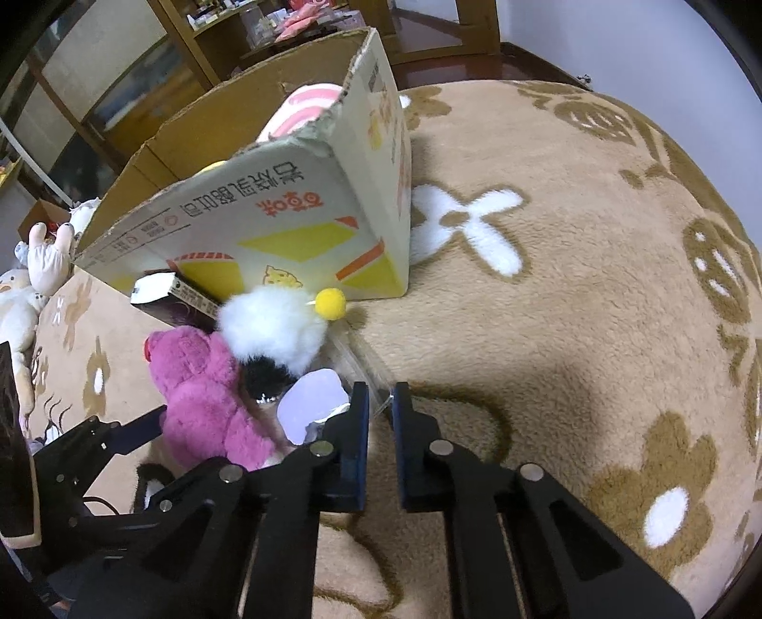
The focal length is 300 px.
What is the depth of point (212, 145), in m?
0.20
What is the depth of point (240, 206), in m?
0.10
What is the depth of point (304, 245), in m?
0.12
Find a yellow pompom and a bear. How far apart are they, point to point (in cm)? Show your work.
Yellow pompom: pixel (331, 303), depth ≈ 13.4 cm
Bear: pixel (205, 395), depth ≈ 12.9 cm
Difference across the image ≈ 8.3 cm
Depth difference = 13.4 − 12.9 = 0.5 cm
Distance = √(difference across the image² + depth difference²) = √(8.3² + 0.5²) = 8.3 cm
